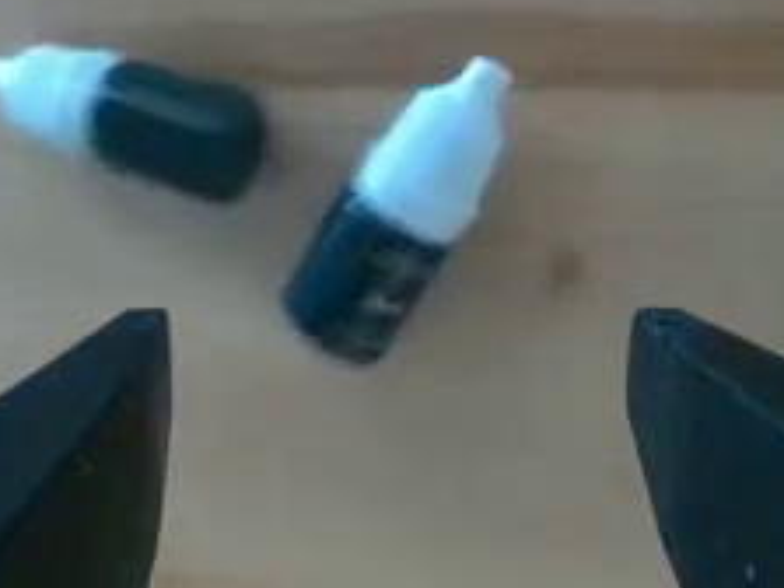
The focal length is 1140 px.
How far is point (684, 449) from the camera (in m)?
0.092
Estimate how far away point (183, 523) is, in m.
0.207
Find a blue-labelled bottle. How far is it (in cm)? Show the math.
Position in the image: (397, 222)
Opposite edges: (316, 340), (502, 68)
Span in the image = √((502 - 316)² + (340 - 68)²) = 330 px
True span ≈ 4.8 cm
Distance from the camera = focal length · true span / span in the image = 1140 · 4.8 / 330 = 16.6 cm
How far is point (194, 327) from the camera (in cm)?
19.8
